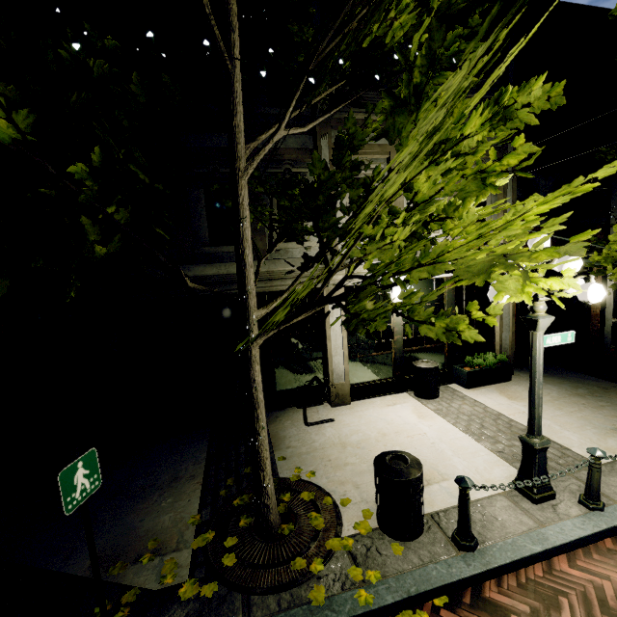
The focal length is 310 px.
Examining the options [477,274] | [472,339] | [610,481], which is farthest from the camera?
[610,481]

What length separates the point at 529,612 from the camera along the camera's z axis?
123 inches

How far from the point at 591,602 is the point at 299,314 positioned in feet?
13.9

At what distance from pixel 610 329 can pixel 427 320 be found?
36.7 feet

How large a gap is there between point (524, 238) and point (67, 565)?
5.97m

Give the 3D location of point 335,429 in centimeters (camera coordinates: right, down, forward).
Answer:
(59, 260, 664)

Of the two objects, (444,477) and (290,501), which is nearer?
(290,501)

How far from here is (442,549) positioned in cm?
372

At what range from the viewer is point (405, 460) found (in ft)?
13.2

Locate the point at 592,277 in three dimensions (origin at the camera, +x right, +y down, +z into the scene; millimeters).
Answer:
(3187, -352, 3463)

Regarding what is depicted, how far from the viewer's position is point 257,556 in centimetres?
379

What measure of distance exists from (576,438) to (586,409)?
1482 millimetres

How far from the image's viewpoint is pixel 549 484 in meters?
4.35

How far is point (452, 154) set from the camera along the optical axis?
264cm

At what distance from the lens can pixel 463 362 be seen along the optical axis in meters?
8.66

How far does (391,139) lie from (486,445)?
5817 millimetres

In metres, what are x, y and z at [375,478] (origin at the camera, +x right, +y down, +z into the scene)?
(0.87, 2.20, 3.99)

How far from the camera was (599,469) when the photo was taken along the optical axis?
160 inches

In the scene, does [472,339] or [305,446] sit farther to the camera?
[305,446]

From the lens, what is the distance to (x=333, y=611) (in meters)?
3.13

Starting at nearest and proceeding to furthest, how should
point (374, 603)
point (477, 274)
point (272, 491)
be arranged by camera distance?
point (477, 274) < point (374, 603) < point (272, 491)

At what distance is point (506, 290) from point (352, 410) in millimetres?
5420
